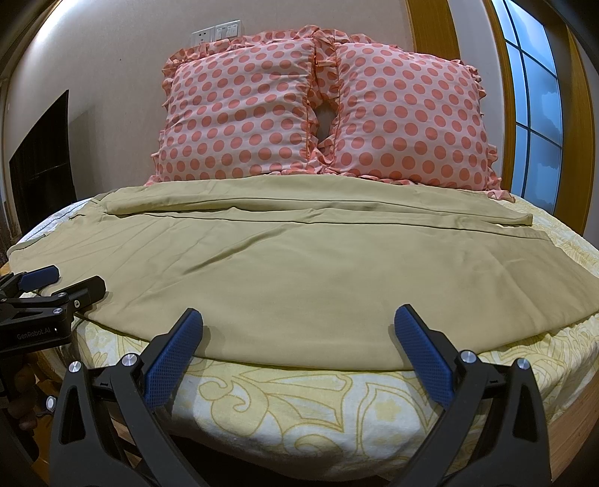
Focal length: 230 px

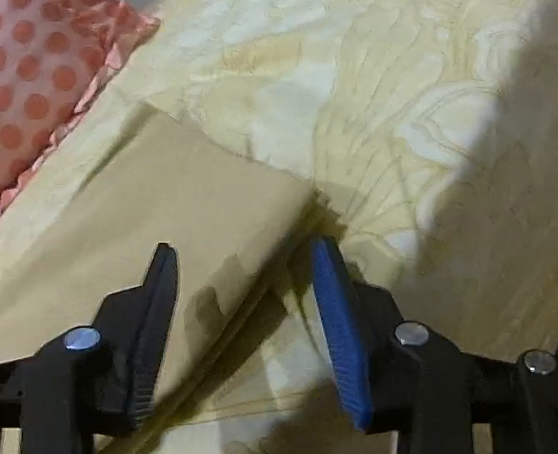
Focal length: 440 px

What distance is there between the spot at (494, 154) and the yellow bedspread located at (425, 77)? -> 0.039 m
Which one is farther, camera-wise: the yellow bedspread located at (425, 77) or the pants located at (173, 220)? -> the pants
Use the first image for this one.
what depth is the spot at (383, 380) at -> 0.082 m
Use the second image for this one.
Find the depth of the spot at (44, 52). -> 0.389 m
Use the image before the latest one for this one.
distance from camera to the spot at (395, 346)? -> 0.098 m
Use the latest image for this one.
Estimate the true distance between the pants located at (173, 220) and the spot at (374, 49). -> 0.108 m
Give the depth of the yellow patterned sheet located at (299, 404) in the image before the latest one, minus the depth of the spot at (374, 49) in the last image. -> -0.095 m
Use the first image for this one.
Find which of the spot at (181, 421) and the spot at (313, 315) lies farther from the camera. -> the spot at (313, 315)
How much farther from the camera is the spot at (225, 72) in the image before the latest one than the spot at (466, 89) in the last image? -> 0.308 m
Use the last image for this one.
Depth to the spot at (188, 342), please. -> 0.128 m
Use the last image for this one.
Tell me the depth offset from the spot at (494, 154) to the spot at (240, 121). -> 0.075 m
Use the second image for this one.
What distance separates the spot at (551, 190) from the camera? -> 0.156 m
